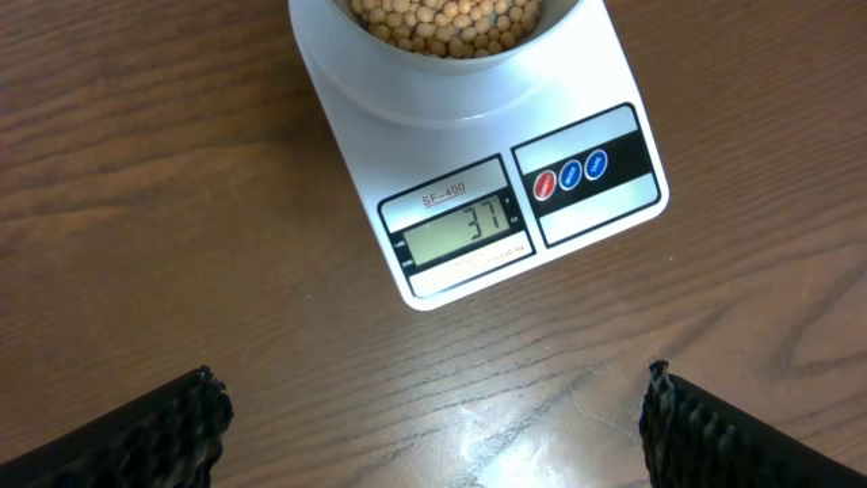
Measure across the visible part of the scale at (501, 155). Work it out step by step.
Actual size ~ 15.1 cm
Edges: (345, 162), (621, 49)
Size in pixels = sqrt((621 - 345)**2 + (162 - 49)**2) = 298 px
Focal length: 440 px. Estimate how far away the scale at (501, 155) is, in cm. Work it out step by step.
Depth = focal length * actual size / size in pixels = 440 * 15.1 / 298 = 22.3 cm
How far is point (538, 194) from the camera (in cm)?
22.5
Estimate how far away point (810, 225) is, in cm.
24.9
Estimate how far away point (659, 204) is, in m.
0.231
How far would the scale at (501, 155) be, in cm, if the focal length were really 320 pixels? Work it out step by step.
Depth = focal length * actual size / size in pixels = 320 * 15.1 / 298 = 16.2 cm
